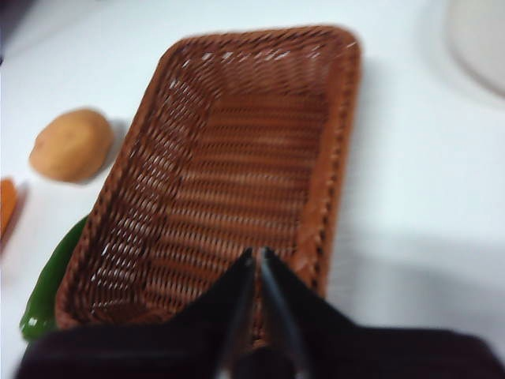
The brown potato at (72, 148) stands 5.8 cm high.
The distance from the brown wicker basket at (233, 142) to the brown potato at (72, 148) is 15.9 cm.
